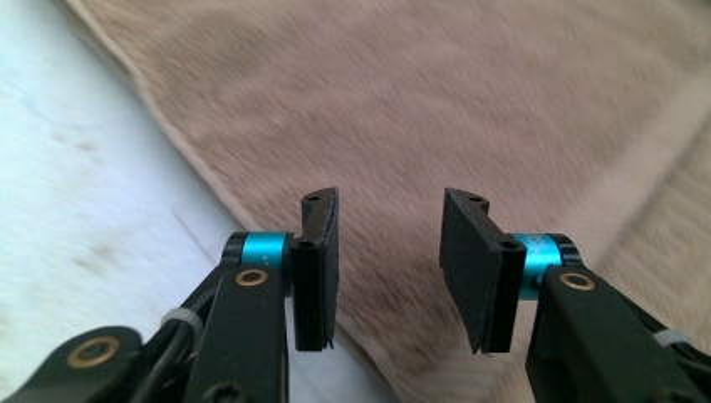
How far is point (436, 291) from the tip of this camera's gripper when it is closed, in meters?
0.03

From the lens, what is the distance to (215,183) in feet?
0.44

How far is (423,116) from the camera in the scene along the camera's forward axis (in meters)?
0.17

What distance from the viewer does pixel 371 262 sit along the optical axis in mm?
110

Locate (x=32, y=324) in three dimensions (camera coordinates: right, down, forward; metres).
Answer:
(-0.100, 0.038, 0.112)

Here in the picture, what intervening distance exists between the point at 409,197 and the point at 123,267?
0.337 feet

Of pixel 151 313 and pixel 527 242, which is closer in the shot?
pixel 527 242

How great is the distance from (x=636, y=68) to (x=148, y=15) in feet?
0.88

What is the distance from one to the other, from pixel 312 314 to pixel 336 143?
3.60 inches

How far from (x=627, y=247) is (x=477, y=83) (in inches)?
3.96

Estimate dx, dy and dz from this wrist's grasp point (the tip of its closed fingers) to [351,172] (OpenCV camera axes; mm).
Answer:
(-11, -19, 28)

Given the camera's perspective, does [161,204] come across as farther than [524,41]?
No

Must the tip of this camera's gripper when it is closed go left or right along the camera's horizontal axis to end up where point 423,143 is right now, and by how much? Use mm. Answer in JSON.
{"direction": "right", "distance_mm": 20}

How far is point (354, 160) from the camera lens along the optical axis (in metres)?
0.15

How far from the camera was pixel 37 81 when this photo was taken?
170mm

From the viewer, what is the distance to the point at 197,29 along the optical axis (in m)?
0.18

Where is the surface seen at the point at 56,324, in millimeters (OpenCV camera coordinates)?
(-93, 38, 112)

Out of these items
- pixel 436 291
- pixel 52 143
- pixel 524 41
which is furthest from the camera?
pixel 524 41

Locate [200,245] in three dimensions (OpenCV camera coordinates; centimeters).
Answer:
(-5.6, 1.6, 13.0)

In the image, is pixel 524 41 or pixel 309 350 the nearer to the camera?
pixel 309 350

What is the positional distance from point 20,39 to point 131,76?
0.239 ft

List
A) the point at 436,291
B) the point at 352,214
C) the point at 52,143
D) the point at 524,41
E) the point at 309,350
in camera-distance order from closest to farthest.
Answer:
the point at 309,350, the point at 436,291, the point at 352,214, the point at 52,143, the point at 524,41

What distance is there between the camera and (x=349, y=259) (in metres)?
0.11

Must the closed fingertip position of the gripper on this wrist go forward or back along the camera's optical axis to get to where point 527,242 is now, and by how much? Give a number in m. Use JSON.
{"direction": "back", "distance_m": 0.033}

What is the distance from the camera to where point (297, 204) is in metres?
0.13

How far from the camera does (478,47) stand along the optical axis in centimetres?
19.9

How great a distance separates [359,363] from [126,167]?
0.12 meters
